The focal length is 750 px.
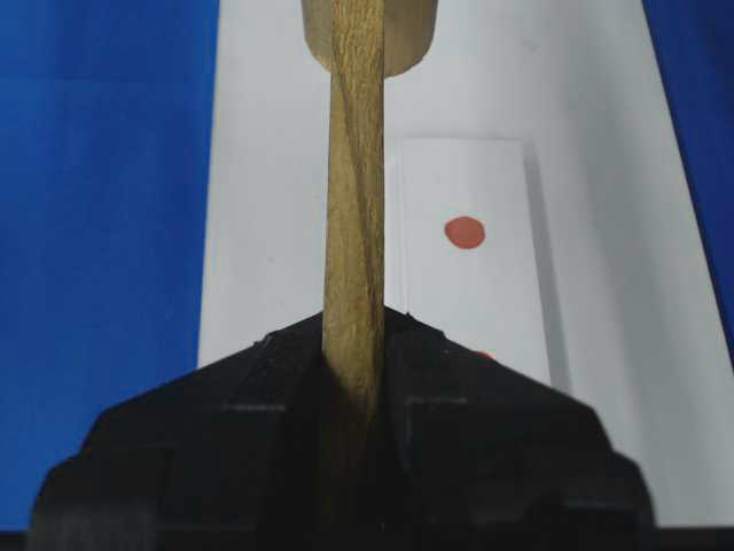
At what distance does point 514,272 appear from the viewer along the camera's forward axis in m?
0.310

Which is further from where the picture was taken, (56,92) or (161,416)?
(56,92)

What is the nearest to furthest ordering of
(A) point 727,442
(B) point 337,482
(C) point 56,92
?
1. (B) point 337,482
2. (A) point 727,442
3. (C) point 56,92

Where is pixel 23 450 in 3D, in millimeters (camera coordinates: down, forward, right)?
(64, 292, -133)

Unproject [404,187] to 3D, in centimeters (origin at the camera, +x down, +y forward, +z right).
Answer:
(-4.3, 32.6, 1.8)

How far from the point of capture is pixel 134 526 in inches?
2.52

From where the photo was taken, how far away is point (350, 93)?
126 millimetres

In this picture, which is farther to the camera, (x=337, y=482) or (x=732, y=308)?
(x=732, y=308)

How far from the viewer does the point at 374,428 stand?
0.380 ft

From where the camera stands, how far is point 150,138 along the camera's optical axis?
13.96 inches

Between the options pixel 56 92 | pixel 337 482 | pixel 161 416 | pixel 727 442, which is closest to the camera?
pixel 161 416

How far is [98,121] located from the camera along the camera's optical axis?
0.358 m

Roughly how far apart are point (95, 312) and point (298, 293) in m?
0.087

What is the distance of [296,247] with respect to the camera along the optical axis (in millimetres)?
329

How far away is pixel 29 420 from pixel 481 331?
0.603 ft

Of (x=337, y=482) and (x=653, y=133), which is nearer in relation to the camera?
(x=337, y=482)

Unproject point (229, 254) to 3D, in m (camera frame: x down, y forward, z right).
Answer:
(-0.014, 0.326, -0.058)

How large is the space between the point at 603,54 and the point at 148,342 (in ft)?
0.876

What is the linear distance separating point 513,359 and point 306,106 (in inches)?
6.28

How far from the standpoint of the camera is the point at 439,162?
1.086 feet

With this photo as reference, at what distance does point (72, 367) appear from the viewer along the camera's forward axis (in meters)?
0.307

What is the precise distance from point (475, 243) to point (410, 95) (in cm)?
9.7

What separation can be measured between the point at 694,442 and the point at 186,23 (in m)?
0.312
